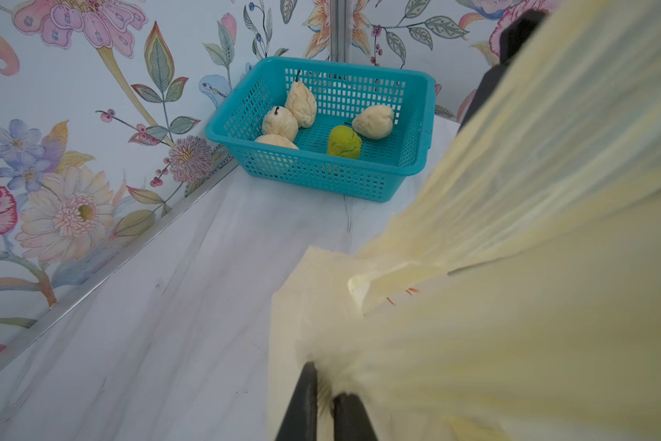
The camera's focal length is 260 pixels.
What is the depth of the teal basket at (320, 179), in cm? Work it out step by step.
Actual size ≈ 34.9 cm
Edge pixels: (213, 115), (431, 140)
Size in the image = sqrt((431 - 213)^2 + (140 - 115)^2) = 219 px
Depth = focal length * actual size / size in the image = 260 * 34.9 / 219 = 41.4 cm
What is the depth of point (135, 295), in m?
0.380
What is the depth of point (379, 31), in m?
0.617
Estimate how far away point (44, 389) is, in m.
0.319
